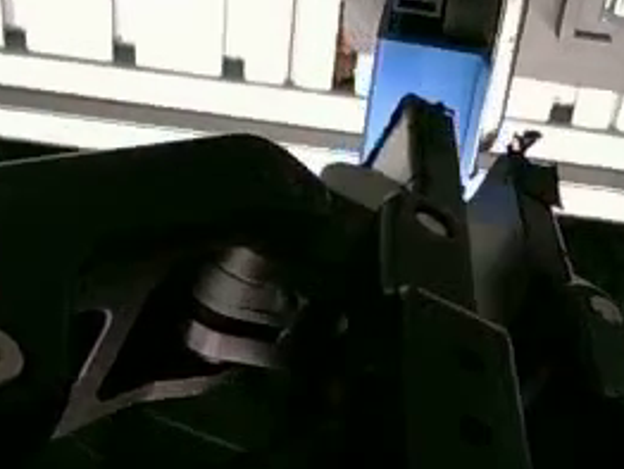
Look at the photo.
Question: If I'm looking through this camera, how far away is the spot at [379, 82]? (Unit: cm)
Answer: 16.9 centimeters

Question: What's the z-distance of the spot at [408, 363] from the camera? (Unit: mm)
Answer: 87 millimeters

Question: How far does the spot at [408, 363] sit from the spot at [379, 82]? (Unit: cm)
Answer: 9.1 centimeters

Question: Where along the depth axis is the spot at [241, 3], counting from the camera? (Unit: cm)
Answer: 32.6 centimeters

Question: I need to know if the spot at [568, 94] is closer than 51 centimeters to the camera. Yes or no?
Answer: Yes

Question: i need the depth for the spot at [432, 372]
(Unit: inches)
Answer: 3.4 inches

